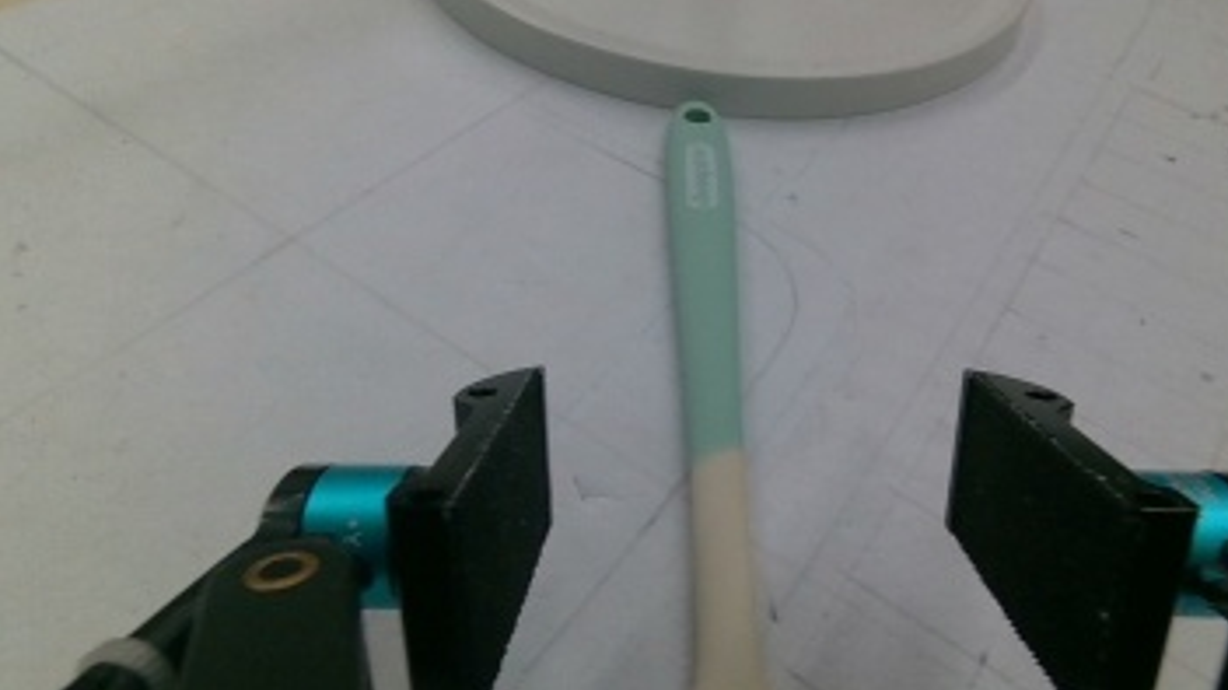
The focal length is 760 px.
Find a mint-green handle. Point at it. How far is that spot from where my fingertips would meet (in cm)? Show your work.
Where the fingertips would meet: at (743, 439), depth ~ 11.4 cm
Mint-green handle: at (701, 187), depth ~ 17.4 cm
Forward = object depth - fingertip depth = 17.4 - 11.4 = 6.0 cm
Right of the fingertips ~ -0.4 cm
Down from the fingertips ~ -5.4 cm
Total distance = sqrt(forward**2 + right**2 + down**2) = sqrt(6.0**2 + (-0.4)**2 + (-5.4)**2) = 8.1 cm
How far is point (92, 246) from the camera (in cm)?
15.5
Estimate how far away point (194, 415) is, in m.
0.134
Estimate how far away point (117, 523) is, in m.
0.120
